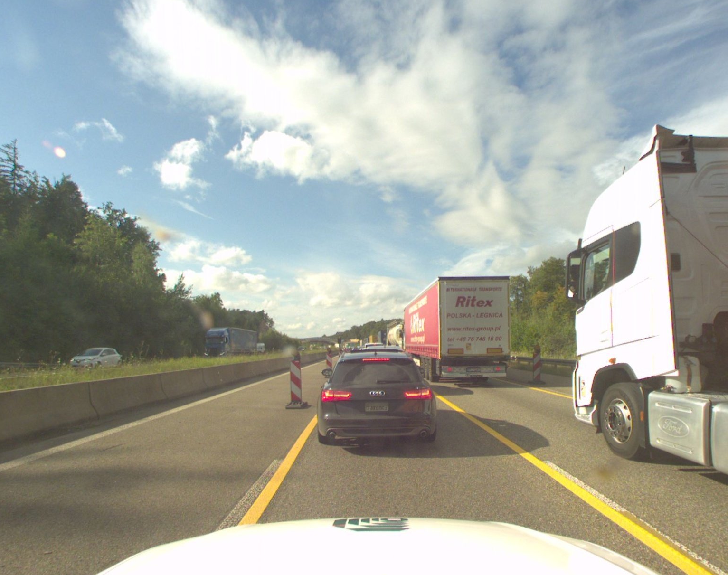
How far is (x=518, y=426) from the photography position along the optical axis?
830cm

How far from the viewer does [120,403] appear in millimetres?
11079

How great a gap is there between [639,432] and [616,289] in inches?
71.7

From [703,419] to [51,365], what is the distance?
4133 centimetres

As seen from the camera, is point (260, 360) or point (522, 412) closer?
point (522, 412)

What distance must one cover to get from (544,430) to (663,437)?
121 inches

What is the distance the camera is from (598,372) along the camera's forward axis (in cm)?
650

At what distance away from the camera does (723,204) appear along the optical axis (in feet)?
18.1

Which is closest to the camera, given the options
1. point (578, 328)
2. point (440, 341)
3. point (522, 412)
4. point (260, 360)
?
point (578, 328)

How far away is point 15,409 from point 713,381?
10.5 meters

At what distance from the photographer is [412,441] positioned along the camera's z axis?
6.62 meters

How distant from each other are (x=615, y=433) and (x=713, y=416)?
1763 millimetres

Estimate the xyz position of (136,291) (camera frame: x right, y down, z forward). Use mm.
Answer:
(-26734, 658, 54264)

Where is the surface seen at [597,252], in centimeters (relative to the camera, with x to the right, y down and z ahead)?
(346, -47, 696)

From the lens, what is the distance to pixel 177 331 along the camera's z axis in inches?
2538

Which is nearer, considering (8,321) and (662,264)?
(662,264)

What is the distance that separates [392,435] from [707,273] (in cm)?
437

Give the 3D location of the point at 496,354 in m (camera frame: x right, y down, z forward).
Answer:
(4.73, 2.42, 16.24)

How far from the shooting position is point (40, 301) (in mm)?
40083

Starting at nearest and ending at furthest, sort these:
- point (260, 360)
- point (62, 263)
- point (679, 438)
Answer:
point (679, 438), point (260, 360), point (62, 263)

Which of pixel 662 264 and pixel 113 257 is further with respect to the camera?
pixel 113 257

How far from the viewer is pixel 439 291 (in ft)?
52.9

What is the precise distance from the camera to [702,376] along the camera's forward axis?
4.88 m
